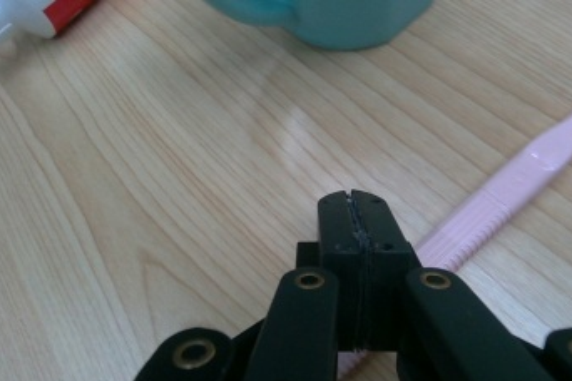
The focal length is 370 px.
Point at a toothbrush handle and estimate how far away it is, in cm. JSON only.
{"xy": [499, 193], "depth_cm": 11.3}
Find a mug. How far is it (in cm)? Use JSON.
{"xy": [323, 17], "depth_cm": 13.2}
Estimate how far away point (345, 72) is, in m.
0.143
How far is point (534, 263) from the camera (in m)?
0.103
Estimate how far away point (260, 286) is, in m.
0.114
